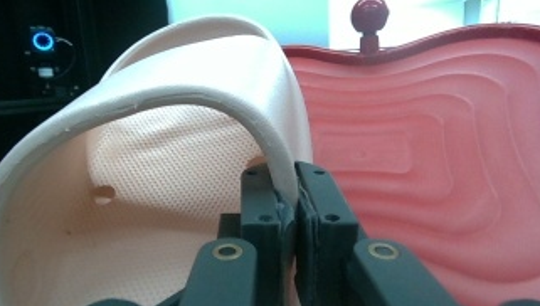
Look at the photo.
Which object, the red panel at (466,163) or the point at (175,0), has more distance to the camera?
It would be the point at (175,0).
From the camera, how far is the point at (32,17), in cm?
Roughly 120.6 centimeters.
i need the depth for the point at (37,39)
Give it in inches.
47.6 inches.
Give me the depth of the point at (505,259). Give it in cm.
Maybe 17.2 centimeters.
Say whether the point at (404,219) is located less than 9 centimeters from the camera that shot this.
no
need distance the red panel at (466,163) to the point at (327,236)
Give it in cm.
The distance is about 17.7 centimeters.
